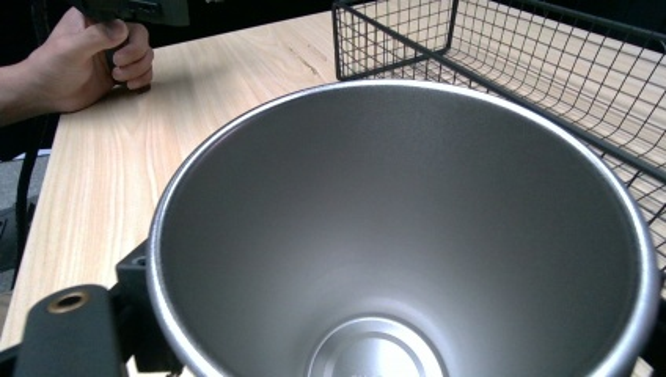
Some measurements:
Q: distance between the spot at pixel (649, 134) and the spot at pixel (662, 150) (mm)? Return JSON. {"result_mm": 20}
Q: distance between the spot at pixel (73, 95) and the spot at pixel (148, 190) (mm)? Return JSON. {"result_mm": 170}
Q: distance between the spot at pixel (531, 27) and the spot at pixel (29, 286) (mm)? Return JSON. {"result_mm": 568}
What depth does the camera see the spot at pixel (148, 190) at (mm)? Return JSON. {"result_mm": 254}
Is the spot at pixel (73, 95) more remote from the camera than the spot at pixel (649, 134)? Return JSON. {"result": true}
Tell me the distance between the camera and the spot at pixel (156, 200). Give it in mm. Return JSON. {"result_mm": 246}
